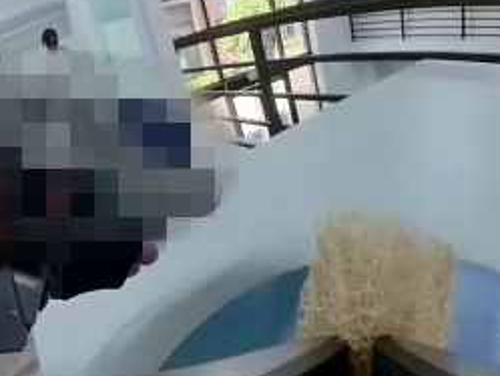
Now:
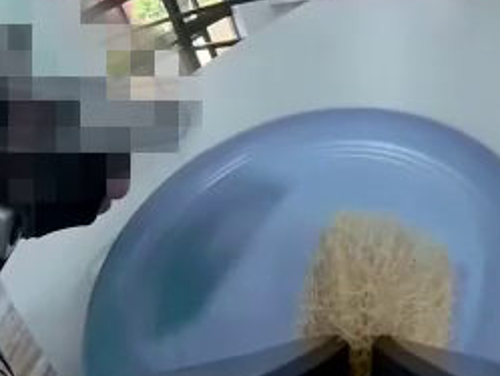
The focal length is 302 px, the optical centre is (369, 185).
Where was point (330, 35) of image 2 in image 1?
[409, 122]
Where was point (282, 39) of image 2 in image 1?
[359, 117]
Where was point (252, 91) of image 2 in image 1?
[320, 177]
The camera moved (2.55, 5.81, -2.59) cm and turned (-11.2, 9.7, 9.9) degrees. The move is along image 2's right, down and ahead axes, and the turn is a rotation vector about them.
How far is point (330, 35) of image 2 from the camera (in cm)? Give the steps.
Same point in image 1: (409, 122)
Lens distortion: too large to triangulate
Estimated depth ≈ 47.6 cm
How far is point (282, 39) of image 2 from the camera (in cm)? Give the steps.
Same point in image 1: (359, 117)
Lens distortion: too large to triangulate
Estimated depth ≈ 50.5 cm
